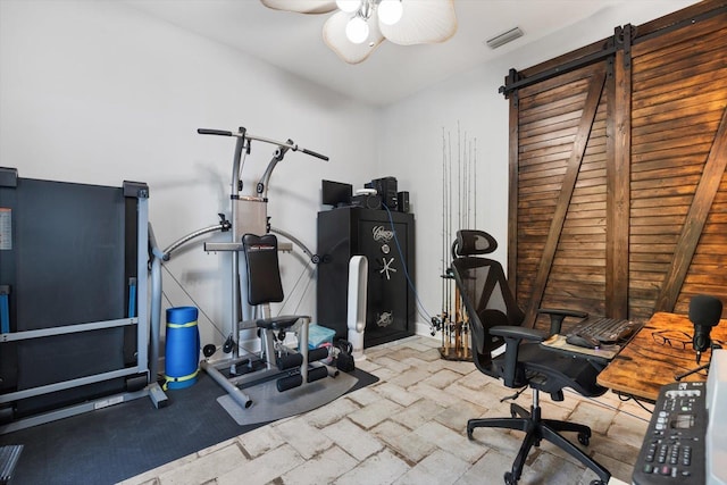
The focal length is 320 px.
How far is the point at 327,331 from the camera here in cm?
325

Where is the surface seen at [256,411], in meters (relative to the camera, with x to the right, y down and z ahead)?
(-0.72, 1.13, 2.17)

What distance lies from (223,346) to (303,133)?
2427 millimetres

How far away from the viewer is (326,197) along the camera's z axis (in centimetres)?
378

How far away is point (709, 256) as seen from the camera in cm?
218

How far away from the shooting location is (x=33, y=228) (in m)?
2.02

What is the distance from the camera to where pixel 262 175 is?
3297 mm

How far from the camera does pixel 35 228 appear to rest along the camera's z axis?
2.03 m

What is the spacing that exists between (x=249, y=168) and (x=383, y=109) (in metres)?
2.20

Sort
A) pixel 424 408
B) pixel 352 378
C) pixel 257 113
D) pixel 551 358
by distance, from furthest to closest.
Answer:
pixel 257 113, pixel 352 378, pixel 424 408, pixel 551 358

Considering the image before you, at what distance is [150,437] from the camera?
6.13 ft

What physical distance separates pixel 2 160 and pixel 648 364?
366 centimetres

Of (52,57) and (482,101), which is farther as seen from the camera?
(482,101)

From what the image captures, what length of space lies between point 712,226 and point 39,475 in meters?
4.12

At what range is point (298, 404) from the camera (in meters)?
2.26

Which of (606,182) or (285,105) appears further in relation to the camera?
(285,105)

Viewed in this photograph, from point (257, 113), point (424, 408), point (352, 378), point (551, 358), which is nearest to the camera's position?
point (551, 358)

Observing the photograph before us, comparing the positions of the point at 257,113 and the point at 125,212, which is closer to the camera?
the point at 125,212

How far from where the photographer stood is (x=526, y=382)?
1.58 metres

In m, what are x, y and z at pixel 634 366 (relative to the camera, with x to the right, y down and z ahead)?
(0.83, 0.38, 0.99)

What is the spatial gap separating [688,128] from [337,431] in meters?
3.10

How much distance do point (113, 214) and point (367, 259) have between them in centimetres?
217

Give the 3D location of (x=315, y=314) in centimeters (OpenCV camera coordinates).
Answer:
(-57, 84, 381)
